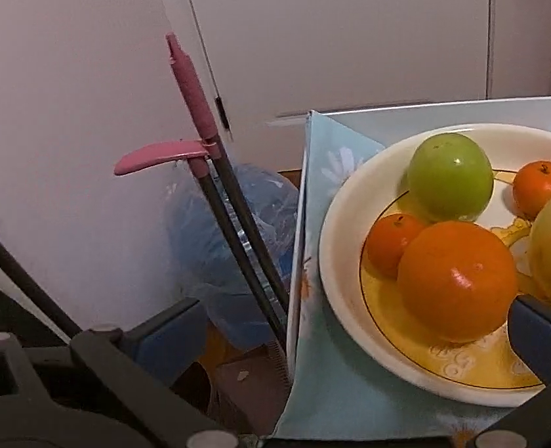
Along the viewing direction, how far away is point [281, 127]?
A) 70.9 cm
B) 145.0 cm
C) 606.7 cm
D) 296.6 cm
B) 145.0 cm

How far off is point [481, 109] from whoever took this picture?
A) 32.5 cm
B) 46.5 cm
A) 32.5 cm

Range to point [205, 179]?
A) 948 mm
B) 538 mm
B) 538 mm

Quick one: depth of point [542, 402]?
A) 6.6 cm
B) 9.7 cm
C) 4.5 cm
A) 6.6 cm

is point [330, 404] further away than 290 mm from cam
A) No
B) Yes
A) No

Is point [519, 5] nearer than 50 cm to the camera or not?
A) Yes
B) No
B) No

